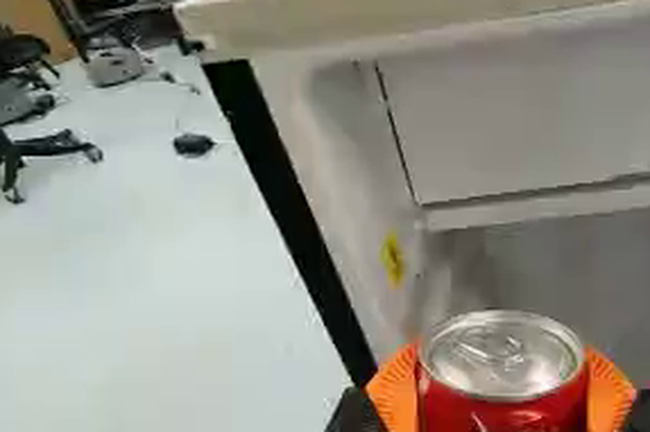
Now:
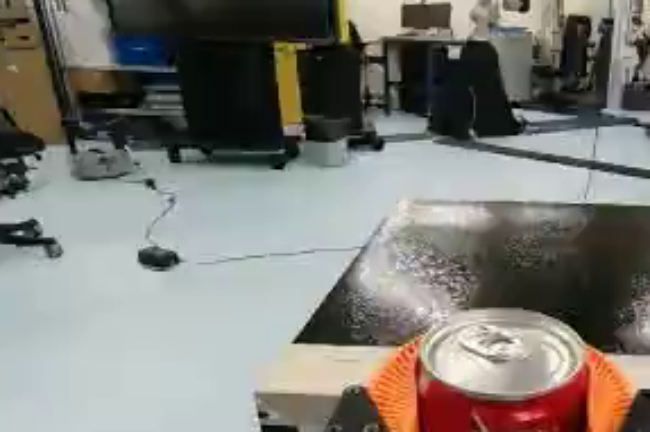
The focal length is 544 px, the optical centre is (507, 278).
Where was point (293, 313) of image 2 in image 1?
hidden
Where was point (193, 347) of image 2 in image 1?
[244, 218]
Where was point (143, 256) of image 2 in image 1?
[178, 145]
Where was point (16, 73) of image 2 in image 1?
out of view
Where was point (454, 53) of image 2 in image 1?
out of view
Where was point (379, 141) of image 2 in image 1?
out of view
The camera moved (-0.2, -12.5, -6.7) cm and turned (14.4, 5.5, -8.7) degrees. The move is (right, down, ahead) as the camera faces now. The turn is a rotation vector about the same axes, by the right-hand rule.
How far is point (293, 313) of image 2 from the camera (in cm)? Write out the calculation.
In image 1: hidden, so can't triangulate
Depth ~ 204.8 cm
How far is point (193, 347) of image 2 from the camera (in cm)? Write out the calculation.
In image 1: (244, 218)
Lens distortion: small
With the camera's turn undone = (244, 218) rotated by (-14.4, -5.5, 8.7) degrees = (180, 310)
Parallax in y = 310 - 347 = -37 px
Pixels from centre = 310 - 278 = 32 px
Depth = (focal length * move down - pixels from centre * move ahead) / parallax = (544 * (-12.5) - 32 * (-6.7)) / (-37) = (-6800 - (-214.4)) / (-37) = -6585.6 / (-37) = 178.0 cm
